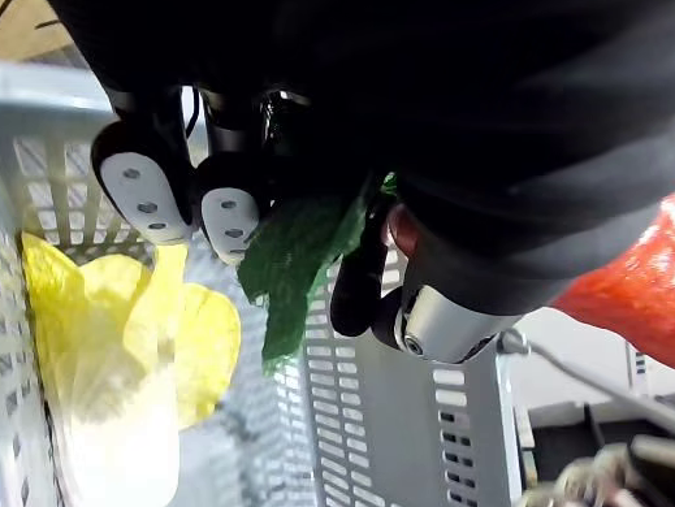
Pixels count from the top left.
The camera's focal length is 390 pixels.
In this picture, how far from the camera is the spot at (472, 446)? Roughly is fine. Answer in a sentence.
The depth is 251 millimeters.
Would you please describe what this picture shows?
A black robotic hand with pale fingertip pads holds a dark green, leaf-like item over a grey perforated basket with a yellow, petal-shaped item inside, while something bright red-orange is visible at the right.
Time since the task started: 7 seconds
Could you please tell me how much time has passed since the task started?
7 seconds have passed since the task started.
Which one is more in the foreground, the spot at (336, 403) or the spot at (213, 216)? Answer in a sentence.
Pretty sure it's the spot at (213, 216).
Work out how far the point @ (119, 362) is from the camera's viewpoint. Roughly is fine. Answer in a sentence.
Its depth is about 241 millimeters.
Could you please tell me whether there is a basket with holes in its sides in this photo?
Yes, there is a grey basket with holes in its sides.
